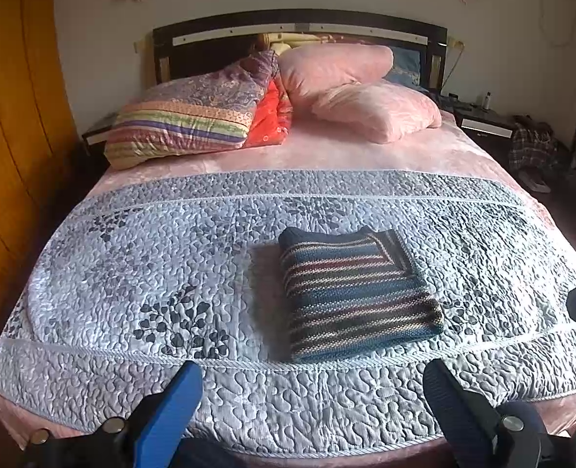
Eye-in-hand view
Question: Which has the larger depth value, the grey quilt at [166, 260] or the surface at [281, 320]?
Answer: The grey quilt at [166, 260] sits farther back.

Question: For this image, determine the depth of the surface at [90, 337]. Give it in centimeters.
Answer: It's about 47.3 cm away.

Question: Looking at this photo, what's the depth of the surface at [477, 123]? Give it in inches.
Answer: The camera is 63.4 in from the surface at [477, 123].

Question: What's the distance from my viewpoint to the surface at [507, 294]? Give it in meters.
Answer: The surface at [507, 294] sits about 0.518 m away.

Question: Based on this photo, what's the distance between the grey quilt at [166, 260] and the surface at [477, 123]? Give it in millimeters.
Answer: It comes to 1975 mm.

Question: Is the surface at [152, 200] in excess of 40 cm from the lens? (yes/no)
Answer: Yes.

